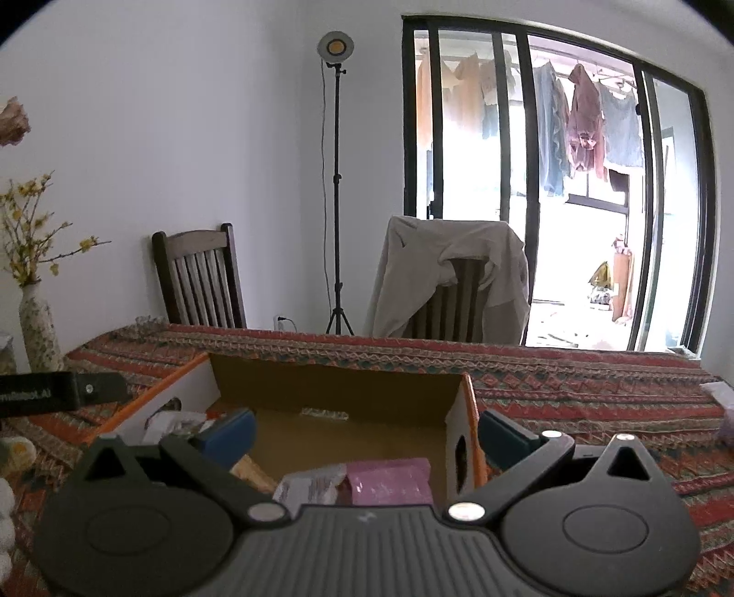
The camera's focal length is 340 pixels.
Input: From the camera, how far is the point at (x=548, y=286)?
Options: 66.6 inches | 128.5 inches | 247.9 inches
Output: 128.5 inches
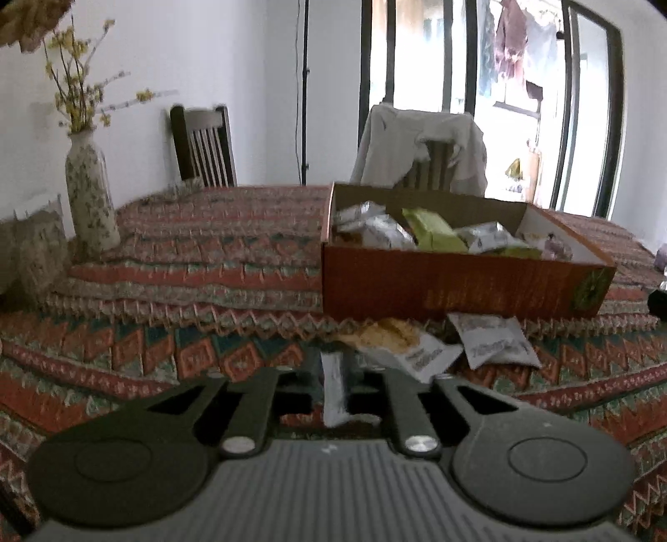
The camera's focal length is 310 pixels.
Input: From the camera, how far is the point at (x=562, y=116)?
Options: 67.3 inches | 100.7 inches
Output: 67.3 inches
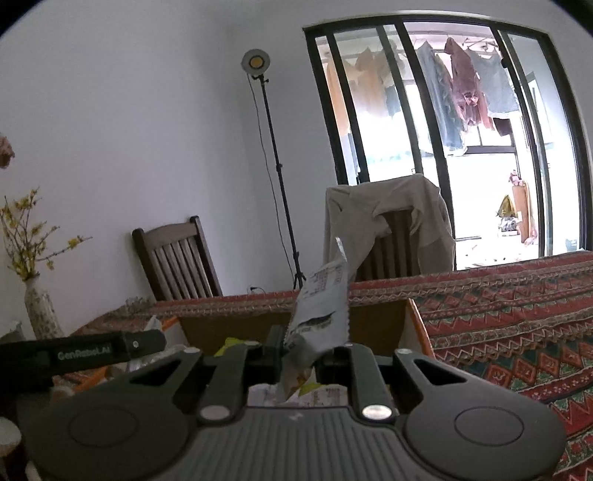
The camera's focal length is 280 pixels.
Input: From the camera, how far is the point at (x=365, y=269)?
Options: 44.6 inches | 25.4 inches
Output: 44.6 inches
